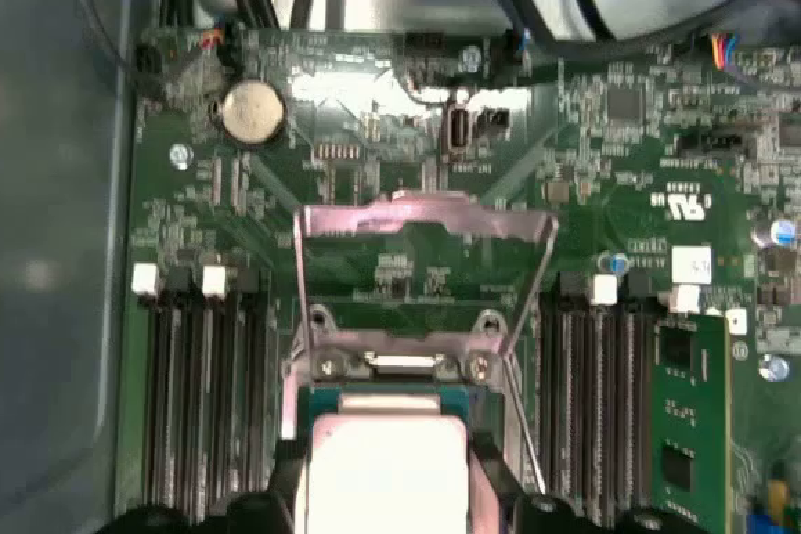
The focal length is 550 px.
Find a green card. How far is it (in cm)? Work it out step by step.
Location: (691, 436)
Opposite edges: (652, 426), (729, 426)
Apparent size = 729 - 652 = 77 px
Real size ≈ 2.2 cm
Distance = focal length × real size / apparent size = 550 × 2.2 / 77 = 15.7 cm
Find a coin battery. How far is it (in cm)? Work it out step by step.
Location: (251, 111)
Opposite edges: (229, 89), (274, 134)
Apparent size = √((274 - 229)² + (134 - 89)²) = 64 px
Real size ≈ 2.3 cm
Distance = focal length × real size / apparent size = 550 × 2.3 / 64 = 19.8 cm
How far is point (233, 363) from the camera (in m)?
0.192
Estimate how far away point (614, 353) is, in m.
0.174
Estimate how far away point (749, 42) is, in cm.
20.5
